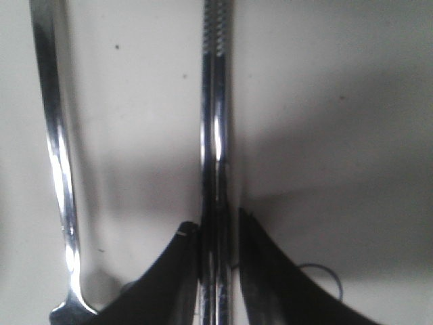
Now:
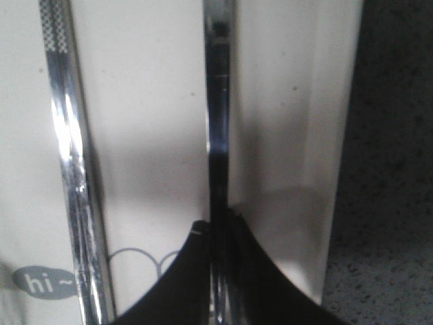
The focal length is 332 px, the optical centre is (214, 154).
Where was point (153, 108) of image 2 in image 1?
[298, 113]
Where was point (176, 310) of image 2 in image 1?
on the gripper
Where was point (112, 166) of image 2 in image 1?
[245, 174]
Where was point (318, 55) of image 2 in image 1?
out of view
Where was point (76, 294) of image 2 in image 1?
hidden
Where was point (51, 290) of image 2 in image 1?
hidden
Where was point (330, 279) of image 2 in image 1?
out of view
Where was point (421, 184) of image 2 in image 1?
out of view
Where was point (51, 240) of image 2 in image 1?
hidden
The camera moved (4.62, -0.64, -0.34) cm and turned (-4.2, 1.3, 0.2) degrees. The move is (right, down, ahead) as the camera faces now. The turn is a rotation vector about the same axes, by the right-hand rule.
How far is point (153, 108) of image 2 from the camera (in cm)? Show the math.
Same point in image 1: (298, 113)
Lens distortion: small
With the camera's turn undone = (298, 113) rotated by (4.2, -1.3, -0.2) degrees = (291, 88)
Shift in x = 291 - 153 = 138 px
Pixels from centre = 291 - 214 = 77 px
Depth = (focal length · move right - pixels from centre · move ahead) / shift = (332 · 4.62 - 77 · (-0.34)) / 138 = (1533.84 - (-26.18)) / 138 = 1560.02 / 138 = 11.3 cm
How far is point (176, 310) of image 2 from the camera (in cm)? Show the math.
Same point in image 1: it moves with the camera, so can't triangulate
Depth ≈ 6.6 cm
